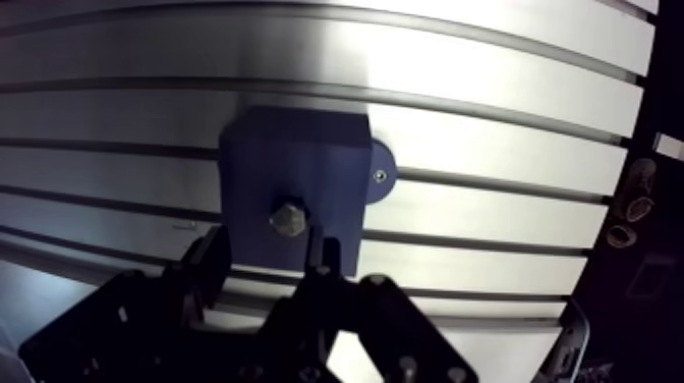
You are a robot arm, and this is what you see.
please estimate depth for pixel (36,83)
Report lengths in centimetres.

24.0 centimetres

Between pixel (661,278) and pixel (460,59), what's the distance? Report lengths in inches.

79.9 inches

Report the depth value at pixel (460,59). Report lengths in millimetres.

223 millimetres

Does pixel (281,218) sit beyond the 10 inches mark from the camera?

nope

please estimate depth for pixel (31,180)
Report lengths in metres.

0.274 metres

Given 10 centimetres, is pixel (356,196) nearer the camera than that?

nope

